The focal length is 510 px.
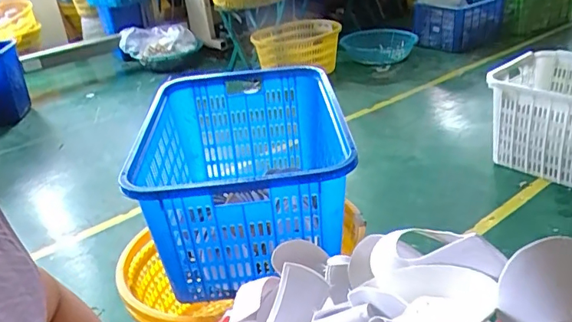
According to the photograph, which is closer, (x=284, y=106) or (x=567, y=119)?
(x=284, y=106)

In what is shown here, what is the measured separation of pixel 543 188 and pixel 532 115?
0.994ft

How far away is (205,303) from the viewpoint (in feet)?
3.550

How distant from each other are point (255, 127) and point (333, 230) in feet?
1.723

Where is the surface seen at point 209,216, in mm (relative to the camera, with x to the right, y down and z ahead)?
(-145, 106, 961)

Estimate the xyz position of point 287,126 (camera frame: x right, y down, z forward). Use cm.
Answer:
(0.3, -10.4, 151.0)

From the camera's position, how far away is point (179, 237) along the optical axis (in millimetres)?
986

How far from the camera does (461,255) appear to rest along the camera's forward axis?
437mm

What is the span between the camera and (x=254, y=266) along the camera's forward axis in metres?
1.032

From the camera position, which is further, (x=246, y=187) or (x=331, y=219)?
(x=331, y=219)

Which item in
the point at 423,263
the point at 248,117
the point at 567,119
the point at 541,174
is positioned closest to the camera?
the point at 423,263

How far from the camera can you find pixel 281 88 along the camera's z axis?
148.7 centimetres

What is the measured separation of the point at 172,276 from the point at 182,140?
0.539 metres

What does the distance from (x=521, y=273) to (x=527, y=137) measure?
1.968m

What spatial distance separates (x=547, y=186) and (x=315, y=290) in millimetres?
1806

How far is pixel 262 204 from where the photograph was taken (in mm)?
944

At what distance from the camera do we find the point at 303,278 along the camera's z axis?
0.596 metres

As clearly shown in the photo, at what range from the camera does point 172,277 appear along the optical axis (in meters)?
1.059

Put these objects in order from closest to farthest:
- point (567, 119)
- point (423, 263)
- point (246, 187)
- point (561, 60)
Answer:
point (423, 263)
point (246, 187)
point (567, 119)
point (561, 60)

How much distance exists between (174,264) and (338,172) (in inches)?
15.39

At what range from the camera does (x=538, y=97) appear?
1.969 meters

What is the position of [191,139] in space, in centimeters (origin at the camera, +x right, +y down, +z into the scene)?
(-28.4, -6.6, 151.7)

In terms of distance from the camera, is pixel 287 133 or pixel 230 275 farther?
pixel 287 133
